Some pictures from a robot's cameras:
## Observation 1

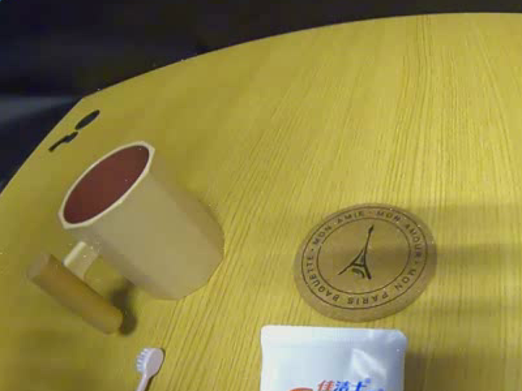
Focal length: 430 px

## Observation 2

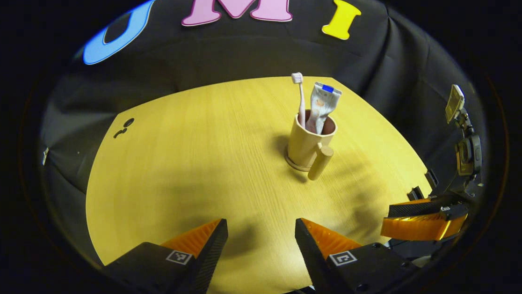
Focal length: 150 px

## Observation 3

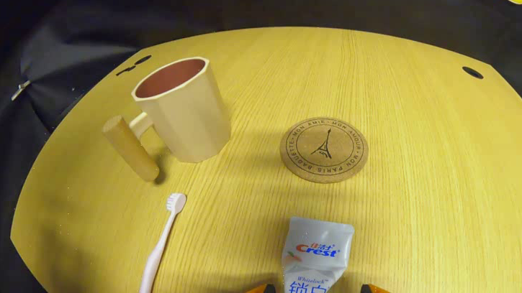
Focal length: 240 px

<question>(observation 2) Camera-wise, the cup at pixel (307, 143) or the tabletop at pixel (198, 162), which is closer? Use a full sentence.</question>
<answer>When the cup at pixel (307, 143) and the tabletop at pixel (198, 162) are compared by distance to the camera, the closer is the cup.</answer>
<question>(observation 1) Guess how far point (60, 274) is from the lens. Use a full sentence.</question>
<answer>From where the picture was taken, point (60, 274) is about 240 mm away.</answer>
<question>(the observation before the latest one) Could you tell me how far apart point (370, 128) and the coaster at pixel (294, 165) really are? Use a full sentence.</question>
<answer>The vector from point (370, 128) to the coaster at pixel (294, 165) has a length of 348 mm.</answer>
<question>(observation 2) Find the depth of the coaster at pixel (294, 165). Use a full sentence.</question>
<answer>From the lens, the coaster at pixel (294, 165) is about 311 mm away.</answer>
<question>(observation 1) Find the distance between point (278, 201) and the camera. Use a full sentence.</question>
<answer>The distance from the camera to point (278, 201) is 341 mm.</answer>
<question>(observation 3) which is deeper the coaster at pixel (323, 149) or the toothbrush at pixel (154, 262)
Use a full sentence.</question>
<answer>Comparing how far the coaster at pixel (323, 149) and the toothbrush at pixel (154, 262) are from the camera, the farther is the coaster.</answer>
